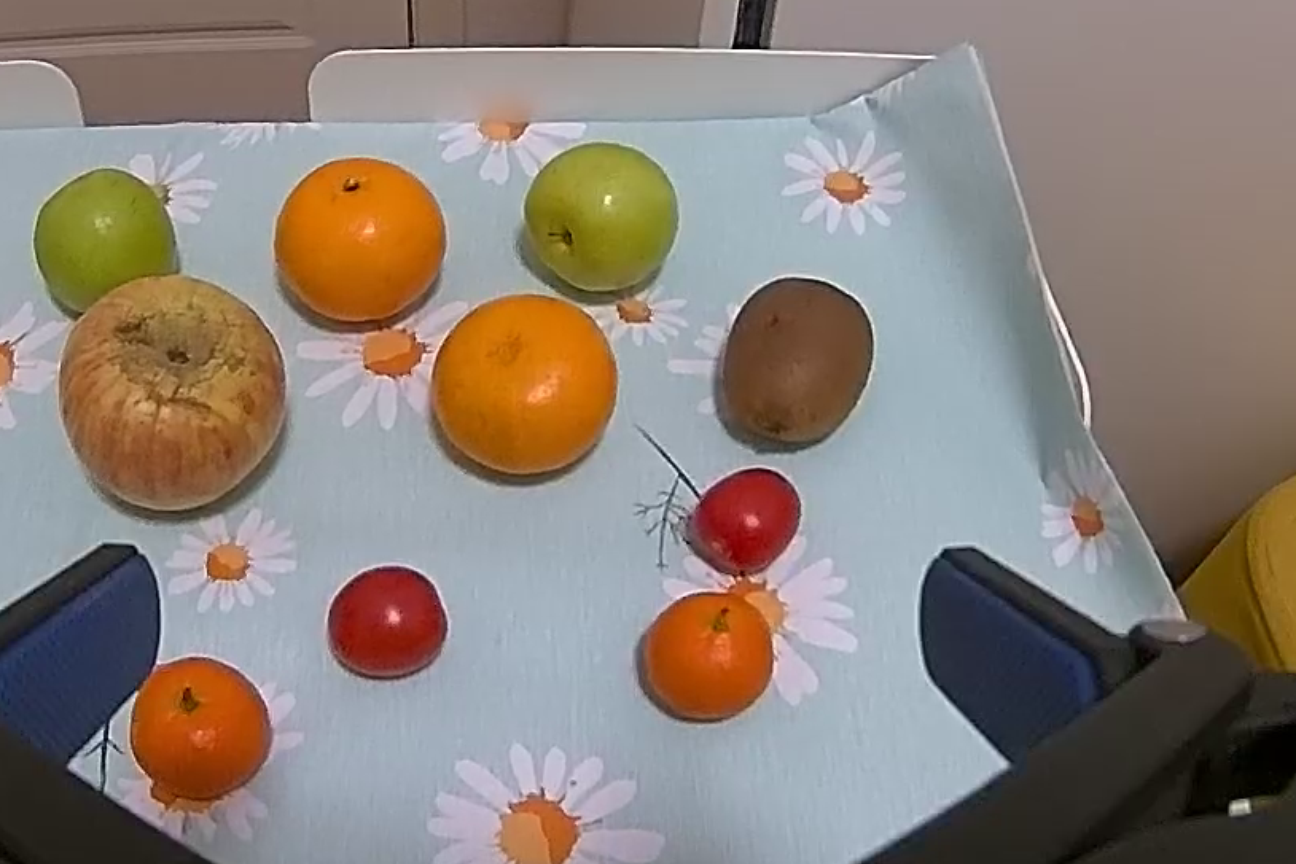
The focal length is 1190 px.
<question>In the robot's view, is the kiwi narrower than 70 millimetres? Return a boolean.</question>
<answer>True</answer>
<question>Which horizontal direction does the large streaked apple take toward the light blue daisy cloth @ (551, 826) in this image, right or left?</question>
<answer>Right</answer>
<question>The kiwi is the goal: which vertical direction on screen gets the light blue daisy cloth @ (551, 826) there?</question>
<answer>Up</answer>
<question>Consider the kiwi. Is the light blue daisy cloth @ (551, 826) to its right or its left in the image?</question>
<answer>Left</answer>
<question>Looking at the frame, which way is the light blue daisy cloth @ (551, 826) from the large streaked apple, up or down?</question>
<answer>Down</answer>
